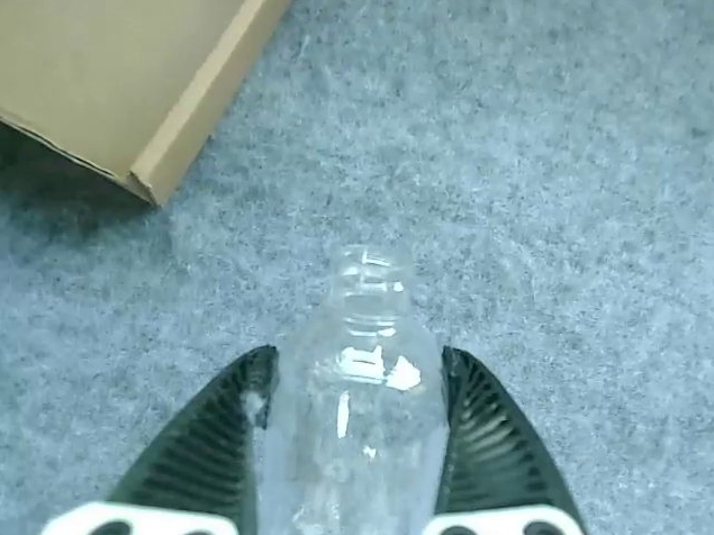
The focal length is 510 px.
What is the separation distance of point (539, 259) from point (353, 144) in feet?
0.310

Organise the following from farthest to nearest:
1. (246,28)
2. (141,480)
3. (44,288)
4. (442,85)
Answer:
(442,85)
(44,288)
(246,28)
(141,480)

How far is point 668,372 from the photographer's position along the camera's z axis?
22.7cm

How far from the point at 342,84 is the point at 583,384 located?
0.164 meters

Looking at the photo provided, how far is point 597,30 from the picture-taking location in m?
0.238

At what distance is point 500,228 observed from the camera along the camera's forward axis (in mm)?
218

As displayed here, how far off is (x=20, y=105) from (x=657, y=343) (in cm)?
27.5

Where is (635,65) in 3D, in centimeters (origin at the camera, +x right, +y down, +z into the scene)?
(13.4, -9.7, 24.0)

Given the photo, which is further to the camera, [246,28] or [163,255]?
[163,255]

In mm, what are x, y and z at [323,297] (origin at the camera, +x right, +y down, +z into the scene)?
(-13, 12, 200)

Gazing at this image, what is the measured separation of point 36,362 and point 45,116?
0.087 meters

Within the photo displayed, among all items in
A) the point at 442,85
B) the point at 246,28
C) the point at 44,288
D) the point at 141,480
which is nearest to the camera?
the point at 141,480

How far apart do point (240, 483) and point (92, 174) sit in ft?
0.479

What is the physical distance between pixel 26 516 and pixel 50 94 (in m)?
0.147

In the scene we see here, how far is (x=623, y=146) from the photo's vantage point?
9.23 inches

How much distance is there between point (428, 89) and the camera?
0.217 meters

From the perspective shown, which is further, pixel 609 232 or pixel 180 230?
pixel 609 232

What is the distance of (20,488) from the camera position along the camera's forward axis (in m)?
0.174

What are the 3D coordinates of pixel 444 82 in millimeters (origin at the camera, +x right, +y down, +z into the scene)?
(38, -80, 219)

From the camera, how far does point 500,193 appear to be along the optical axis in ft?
0.720

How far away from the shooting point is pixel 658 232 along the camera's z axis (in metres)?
0.234

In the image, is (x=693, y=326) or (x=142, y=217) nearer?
(x=142, y=217)

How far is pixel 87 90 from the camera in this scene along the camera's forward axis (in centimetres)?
18.8
